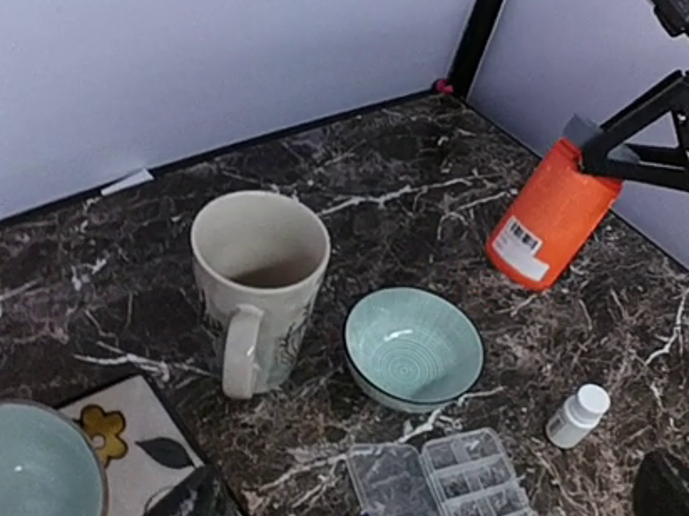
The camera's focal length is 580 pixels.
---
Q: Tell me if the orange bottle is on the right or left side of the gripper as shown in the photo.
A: right
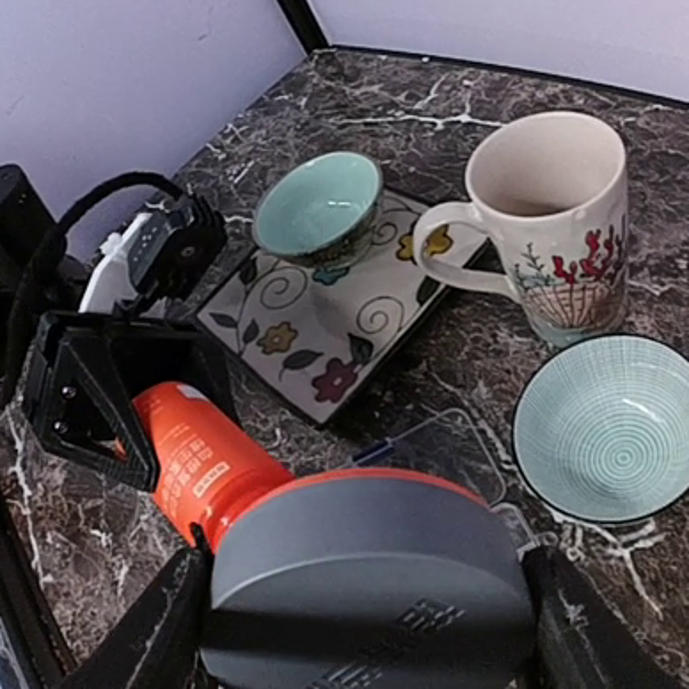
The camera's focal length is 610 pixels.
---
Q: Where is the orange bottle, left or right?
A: left
